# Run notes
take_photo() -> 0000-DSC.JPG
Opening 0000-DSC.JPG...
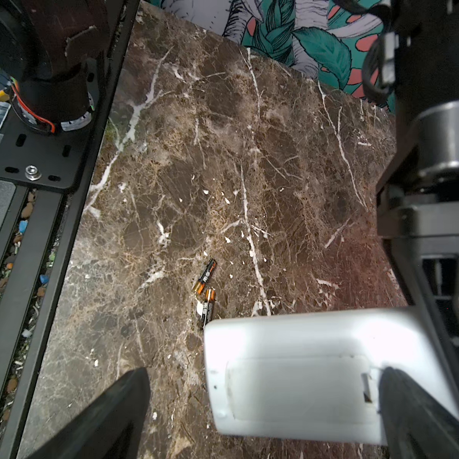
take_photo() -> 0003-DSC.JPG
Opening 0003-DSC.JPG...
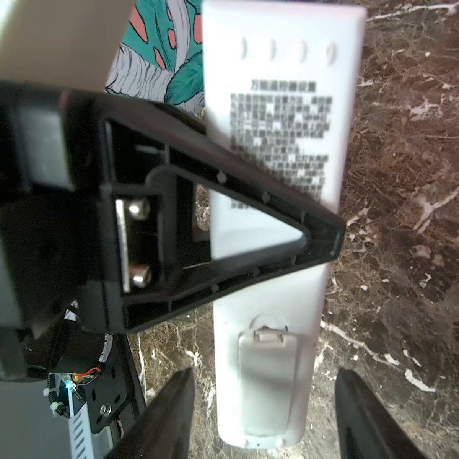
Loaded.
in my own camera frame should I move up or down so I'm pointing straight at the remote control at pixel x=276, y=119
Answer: Up, toward the remote control at pixel x=276, y=119.
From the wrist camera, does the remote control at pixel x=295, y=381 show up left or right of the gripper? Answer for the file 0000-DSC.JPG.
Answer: Going by the photo, right.
